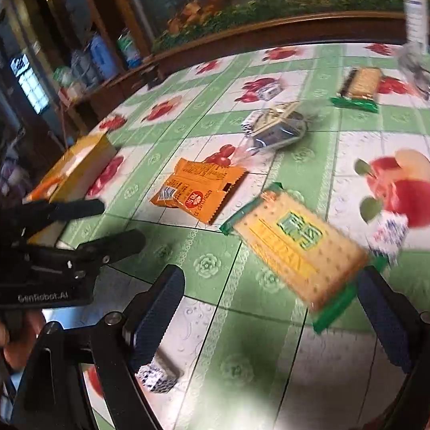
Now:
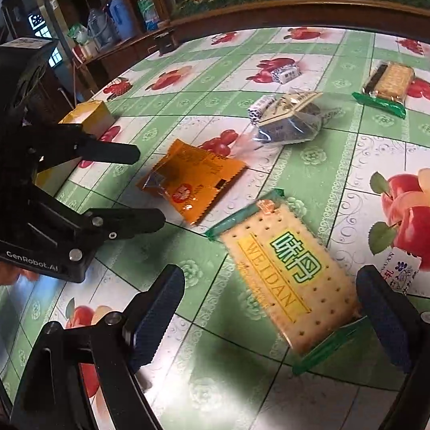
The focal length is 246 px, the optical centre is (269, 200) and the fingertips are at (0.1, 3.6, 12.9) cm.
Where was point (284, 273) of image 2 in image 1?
[292, 244]
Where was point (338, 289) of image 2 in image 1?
[339, 249]
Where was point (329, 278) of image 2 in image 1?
[331, 241]
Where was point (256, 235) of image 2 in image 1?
[264, 219]
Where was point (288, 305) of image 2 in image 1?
[300, 268]
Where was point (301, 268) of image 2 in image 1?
[305, 238]
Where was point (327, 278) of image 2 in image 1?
[329, 242]
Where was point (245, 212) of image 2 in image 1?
[251, 205]
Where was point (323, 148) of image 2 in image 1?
[310, 148]
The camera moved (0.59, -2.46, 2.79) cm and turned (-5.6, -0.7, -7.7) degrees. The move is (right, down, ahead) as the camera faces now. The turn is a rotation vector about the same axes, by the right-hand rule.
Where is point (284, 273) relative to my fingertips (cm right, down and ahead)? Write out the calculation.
Same point in image 1: (292, 244)
Lens distortion: small
Corrected for the turn = (292, 244) rotated by (5.6, 0.7, 7.7) degrees = (290, 222)
Shift in y = 222 − 273 = -51 px
Pixels from centre = 222 − 200 = 22 px
Depth = (focal length × move down − pixels from centre × move ahead) / shift = (246 × (-2.46) − 22 × 2.79) / (-51) = (-605.16 − 61.38) / (-51) = -666.54 / (-51) = 13.1 cm
Right of the camera ≈ 0.9 cm
Down from the camera ≈ 4.0 cm
From the fingertips = (right, down, depth) − fingertips = (0.9, 4.0, 13.1) − (0.1, 3.6, 12.9) = (0.8, 0.4, 0.2) cm
Between the fingers? yes
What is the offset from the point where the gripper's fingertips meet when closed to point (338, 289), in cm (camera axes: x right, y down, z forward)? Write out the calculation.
Same point in image 1: (339, 249)
Lens distortion: too large to triangulate
Depth ≈ 11.7 cm
Right of the camera ≈ 3.5 cm
Down from the camera ≈ 4.6 cm
From the fingertips = (right, down, depth) − fingertips = (3.5, 4.6, 11.7) − (0.1, 3.6, 12.9) = (3.4, 1.0, -1.2) cm
Between the fingers? maybe
